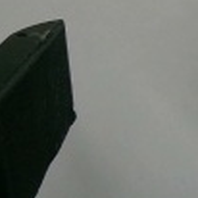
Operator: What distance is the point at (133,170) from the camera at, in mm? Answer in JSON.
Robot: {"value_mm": 155}
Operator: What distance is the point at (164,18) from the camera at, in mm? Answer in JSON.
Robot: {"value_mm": 172}
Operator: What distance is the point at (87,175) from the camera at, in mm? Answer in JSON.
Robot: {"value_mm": 162}
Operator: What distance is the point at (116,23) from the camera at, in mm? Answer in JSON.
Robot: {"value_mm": 182}
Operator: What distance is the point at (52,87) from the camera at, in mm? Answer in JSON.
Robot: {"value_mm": 97}
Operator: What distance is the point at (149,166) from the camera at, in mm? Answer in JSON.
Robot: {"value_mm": 153}
